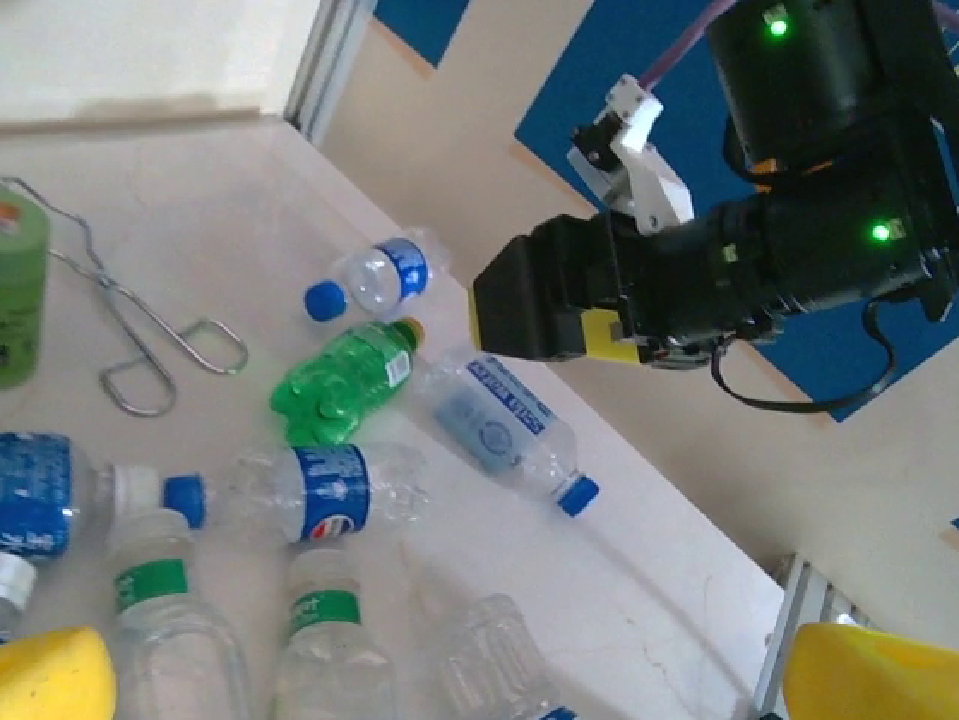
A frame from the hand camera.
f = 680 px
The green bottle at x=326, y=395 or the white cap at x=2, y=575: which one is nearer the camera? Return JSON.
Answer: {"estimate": "white cap"}
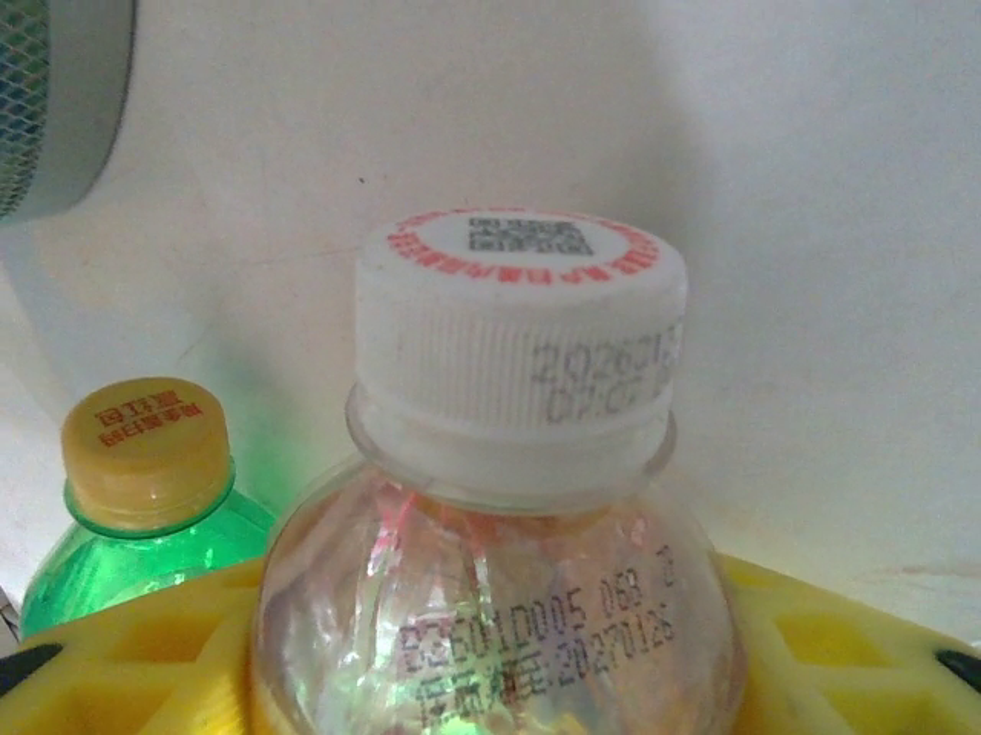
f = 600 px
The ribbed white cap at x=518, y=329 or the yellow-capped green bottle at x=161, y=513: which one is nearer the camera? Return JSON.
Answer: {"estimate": "ribbed white cap"}
